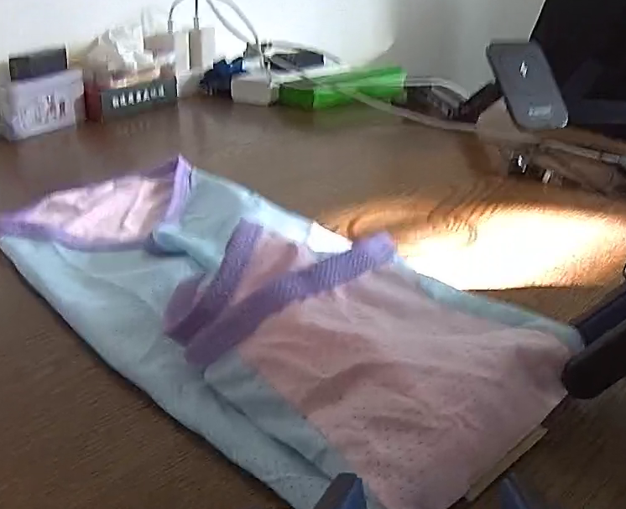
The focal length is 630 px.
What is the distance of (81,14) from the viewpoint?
0.746 meters

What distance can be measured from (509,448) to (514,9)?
4.150 feet

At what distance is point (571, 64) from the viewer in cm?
95.9

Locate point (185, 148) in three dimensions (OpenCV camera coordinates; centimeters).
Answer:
(-12.0, -10.0, 57.2)

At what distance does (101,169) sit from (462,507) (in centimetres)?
44.6

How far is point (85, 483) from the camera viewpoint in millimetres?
205

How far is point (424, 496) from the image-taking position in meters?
0.181

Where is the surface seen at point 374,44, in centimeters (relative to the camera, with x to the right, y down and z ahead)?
(9.8, -37.5, 106.8)

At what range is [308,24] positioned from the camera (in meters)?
0.969

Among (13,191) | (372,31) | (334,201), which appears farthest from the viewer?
(372,31)

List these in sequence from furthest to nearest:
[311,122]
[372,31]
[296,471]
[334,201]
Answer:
[372,31] > [311,122] > [334,201] > [296,471]

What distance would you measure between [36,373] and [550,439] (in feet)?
0.734

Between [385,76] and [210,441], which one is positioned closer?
[210,441]

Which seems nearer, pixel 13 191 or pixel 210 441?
pixel 210 441

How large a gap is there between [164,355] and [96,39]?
63.1cm

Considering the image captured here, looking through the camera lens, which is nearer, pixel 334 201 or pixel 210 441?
pixel 210 441

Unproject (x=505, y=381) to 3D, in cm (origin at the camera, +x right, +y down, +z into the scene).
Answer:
(6.8, 4.4, 21.0)

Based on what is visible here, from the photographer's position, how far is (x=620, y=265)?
340mm

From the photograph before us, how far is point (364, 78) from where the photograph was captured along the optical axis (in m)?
0.731

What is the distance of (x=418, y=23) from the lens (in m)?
1.106

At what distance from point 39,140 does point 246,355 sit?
536mm

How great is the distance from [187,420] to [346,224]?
20.0 centimetres

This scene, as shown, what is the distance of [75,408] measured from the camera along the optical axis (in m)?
0.242
